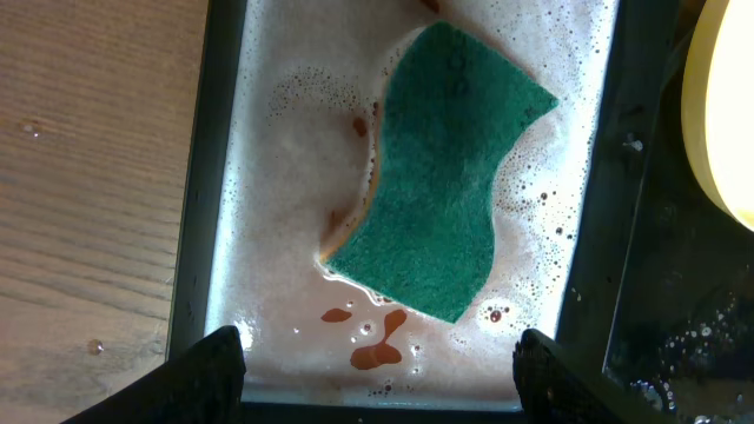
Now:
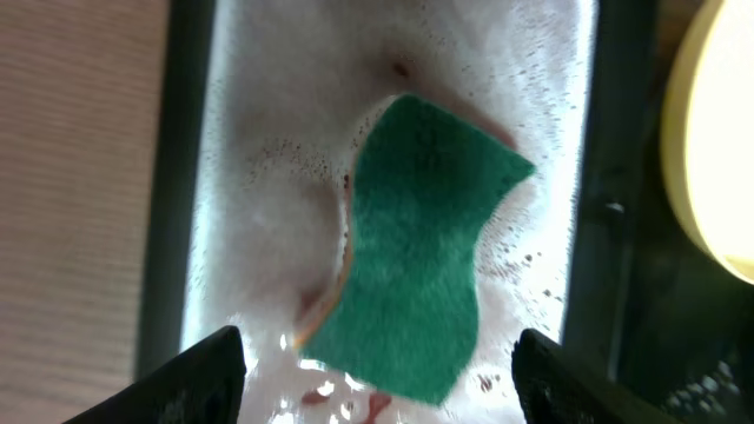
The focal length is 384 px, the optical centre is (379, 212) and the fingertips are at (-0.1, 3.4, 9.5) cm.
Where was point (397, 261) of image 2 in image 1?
[423, 181]
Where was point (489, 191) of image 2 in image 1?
[512, 121]
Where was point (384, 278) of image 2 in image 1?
[409, 198]
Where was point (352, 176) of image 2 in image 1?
[382, 101]
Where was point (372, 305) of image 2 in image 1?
[397, 222]
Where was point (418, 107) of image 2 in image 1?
[450, 34]
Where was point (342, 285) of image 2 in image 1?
[368, 204]
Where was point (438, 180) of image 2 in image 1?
[466, 107]
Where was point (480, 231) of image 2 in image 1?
[500, 163]
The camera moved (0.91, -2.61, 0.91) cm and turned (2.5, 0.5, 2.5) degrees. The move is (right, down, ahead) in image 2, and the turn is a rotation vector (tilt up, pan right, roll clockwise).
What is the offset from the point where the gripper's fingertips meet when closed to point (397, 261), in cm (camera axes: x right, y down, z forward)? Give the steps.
Match in image 1: (423, 181)
Lens distortion: small
With the camera's turn undone = (423, 181) rotated by (-2.5, -0.5, -2.5) degrees = (418, 196)
Shift in y = 196 - 261 = -65 px
Pixels from centre = 196 - 212 = -16 px
Depth = (focal length · move down - pixels from centre · move ahead) / shift = (384 · (-2.61) - (-16) · 0.91) / (-65) = (-1002.24 - (-14.56)) / (-65) = -987.68 / (-65) = 15.2 cm
Right of the camera = (x - centre x) · depth / focal length = (397 - 379) · 15.2 / 384 = 0.7 cm
Down from the camera = (y - centre y) · depth / focal length = (261 - 212) · 15.2 / 384 = 1.9 cm
Offset = (right, down, depth) - fingertips = (0.7, 1.9, 15.2) - (-0.1, 3.4, 9.5) = (0.8, -1.5, 5.7) cm
Would the fingertips close on that exact spot? no
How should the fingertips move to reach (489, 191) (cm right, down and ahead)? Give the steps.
Match in image 1: (512, 121)
Lens distortion: small
With the camera's turn undone = (512, 121) rotated by (-2.5, -0.5, -2.5) degrees = (503, 133)
Shift in y = 133 - 191 = -58 px
Pixels from centre = 133 - 212 = -79 px
Depth = (focal length · move down - pixels from centre · move ahead) / shift = (384 · (-2.61) - (-79) · 0.91) / (-58) = (-1002.24 - (-71.89)) / (-58) = -930.35 / (-58) = 16.0 cm
Right of the camera = (x - centre x) · depth / focal length = (489 - 379) · 16.0 / 384 = 4.6 cm
Down from the camera = (y - centre y) · depth / focal length = (191 - 212) · 16.0 / 384 = -0.9 cm
Offset = (right, down, depth) - fingertips = (4.6, -0.9, 16.0) - (-0.1, 3.4, 9.5) = (4.7, -4.3, 6.5) cm
Would the fingertips close on that exact spot? no
